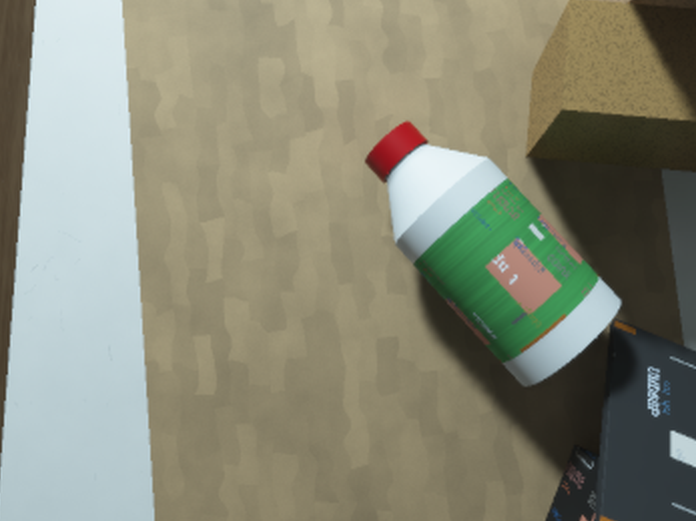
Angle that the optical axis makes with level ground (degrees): 83 deg
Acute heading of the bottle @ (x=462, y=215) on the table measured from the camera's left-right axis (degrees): 48 deg
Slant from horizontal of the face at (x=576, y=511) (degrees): 90 deg
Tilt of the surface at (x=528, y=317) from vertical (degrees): 71 deg
